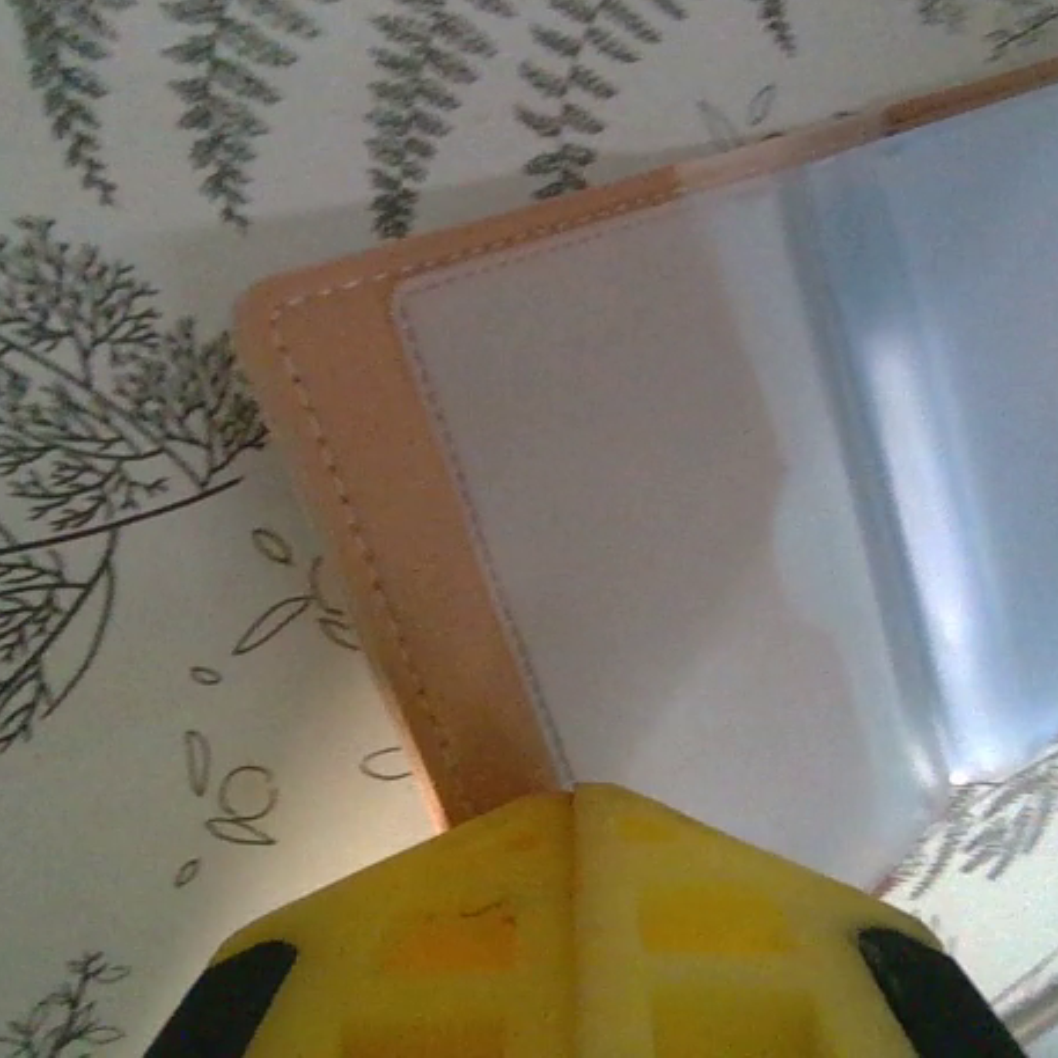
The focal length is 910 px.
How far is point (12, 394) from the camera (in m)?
0.086
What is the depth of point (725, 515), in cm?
11.7
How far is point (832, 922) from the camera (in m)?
0.064
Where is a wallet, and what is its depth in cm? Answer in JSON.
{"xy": [753, 485], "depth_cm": 11.9}
